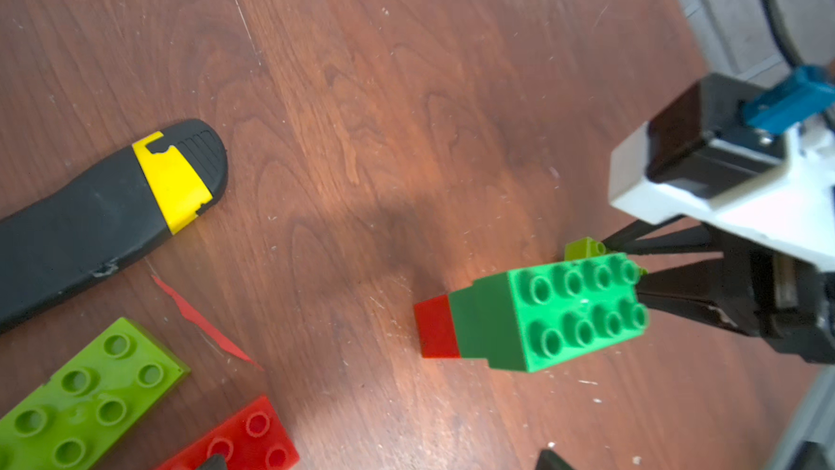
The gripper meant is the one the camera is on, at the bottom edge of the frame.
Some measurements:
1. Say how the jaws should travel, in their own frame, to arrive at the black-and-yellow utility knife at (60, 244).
Left by 128 millimeters, up by 44 millimeters and forward by 56 millimeters.
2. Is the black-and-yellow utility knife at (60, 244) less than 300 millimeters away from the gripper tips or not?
Yes.
